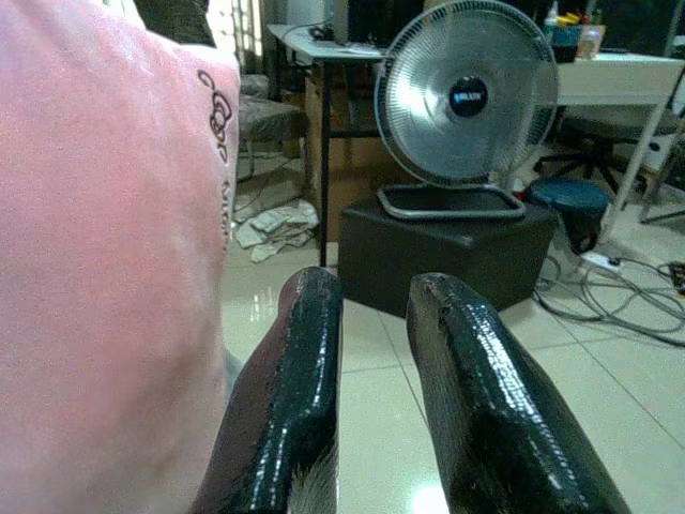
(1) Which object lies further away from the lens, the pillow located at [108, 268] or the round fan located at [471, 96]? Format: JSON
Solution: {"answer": "round fan"}
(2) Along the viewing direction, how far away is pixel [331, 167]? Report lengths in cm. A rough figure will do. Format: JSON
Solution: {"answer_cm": 138}
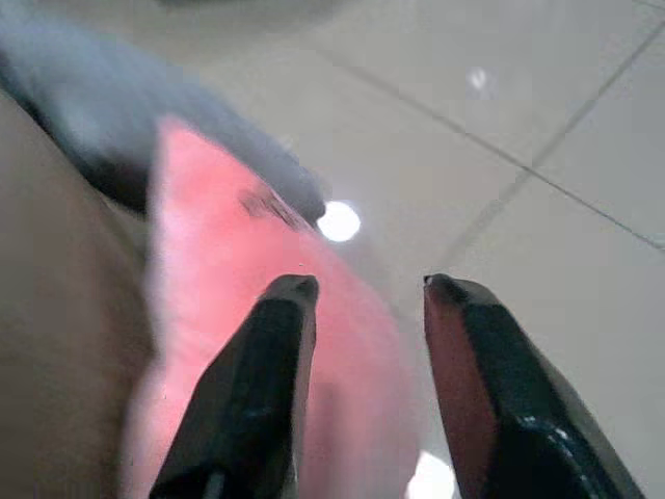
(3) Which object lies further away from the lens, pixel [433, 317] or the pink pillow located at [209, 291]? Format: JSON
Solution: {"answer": "pink pillow located at [209, 291]"}
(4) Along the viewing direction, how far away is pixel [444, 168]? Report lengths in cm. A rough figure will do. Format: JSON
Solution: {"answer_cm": 64}
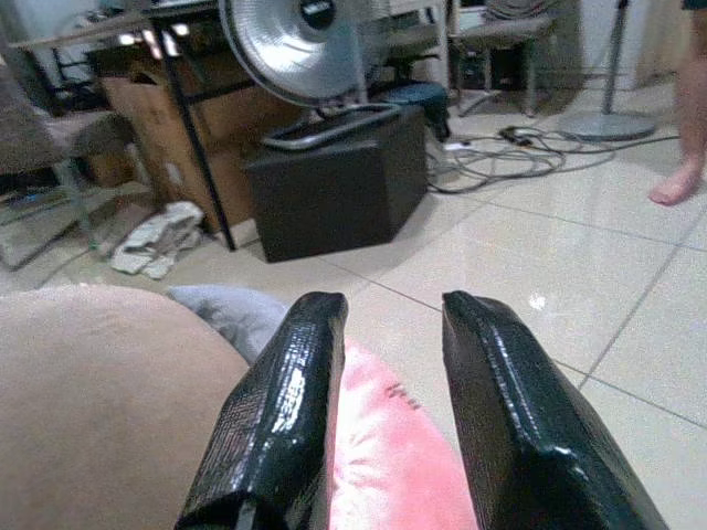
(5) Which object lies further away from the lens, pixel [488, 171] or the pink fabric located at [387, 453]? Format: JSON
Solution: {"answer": "pixel [488, 171]"}
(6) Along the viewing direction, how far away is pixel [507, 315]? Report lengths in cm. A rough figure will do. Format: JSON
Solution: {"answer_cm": 8}
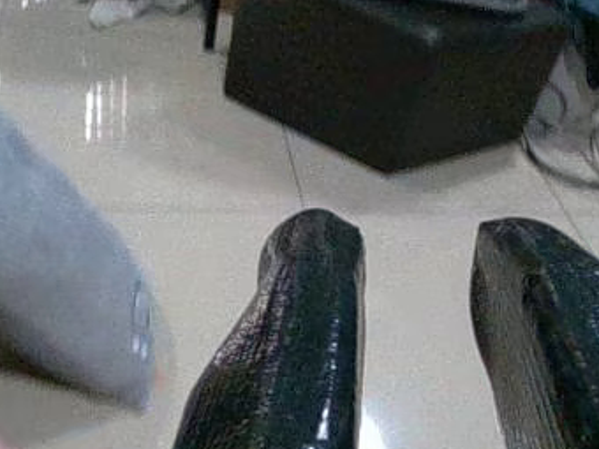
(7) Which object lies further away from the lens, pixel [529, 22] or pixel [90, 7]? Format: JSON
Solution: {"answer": "pixel [90, 7]"}
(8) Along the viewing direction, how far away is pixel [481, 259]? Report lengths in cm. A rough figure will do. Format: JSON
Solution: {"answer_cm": 10}
